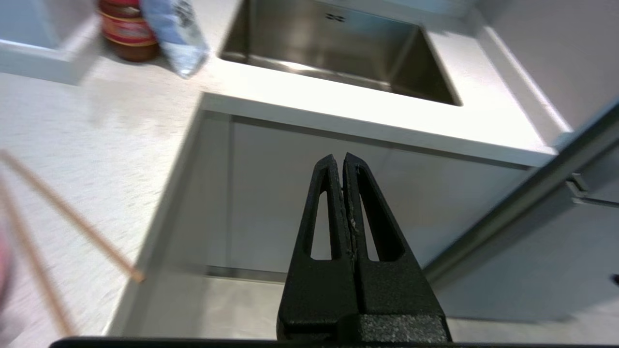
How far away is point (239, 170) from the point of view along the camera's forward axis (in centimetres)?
69.7

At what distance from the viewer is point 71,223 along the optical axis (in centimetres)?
34.0

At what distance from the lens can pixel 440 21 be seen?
92.0 centimetres

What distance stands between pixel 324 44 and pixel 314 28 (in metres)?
0.06

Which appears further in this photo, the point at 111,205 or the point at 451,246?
the point at 451,246

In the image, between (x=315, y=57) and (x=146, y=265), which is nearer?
(x=146, y=265)

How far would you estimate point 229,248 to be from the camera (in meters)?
1.00

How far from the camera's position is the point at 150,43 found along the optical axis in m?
0.50

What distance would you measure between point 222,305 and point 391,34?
1.06 m

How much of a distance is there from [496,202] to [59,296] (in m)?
0.89

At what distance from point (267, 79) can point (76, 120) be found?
0.979ft

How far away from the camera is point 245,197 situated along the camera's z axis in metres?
0.78

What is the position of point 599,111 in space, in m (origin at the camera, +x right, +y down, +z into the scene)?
(0.515, -0.115, 0.547)

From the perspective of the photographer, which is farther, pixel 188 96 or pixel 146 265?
pixel 188 96

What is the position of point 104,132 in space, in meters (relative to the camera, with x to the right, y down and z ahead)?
(-0.278, -0.060, 0.425)

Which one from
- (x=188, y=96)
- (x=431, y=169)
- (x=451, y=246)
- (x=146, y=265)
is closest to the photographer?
(x=146, y=265)

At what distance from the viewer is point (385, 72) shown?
1043 millimetres

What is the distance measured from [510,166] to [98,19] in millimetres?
839

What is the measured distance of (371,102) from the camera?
22.90 inches

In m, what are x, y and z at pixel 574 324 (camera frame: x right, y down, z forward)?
(1.152, 0.642, 1.334)

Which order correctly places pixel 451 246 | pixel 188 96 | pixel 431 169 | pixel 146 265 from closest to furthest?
pixel 146 265
pixel 188 96
pixel 431 169
pixel 451 246

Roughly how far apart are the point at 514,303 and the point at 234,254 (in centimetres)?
105.0

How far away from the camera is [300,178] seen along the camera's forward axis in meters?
0.72
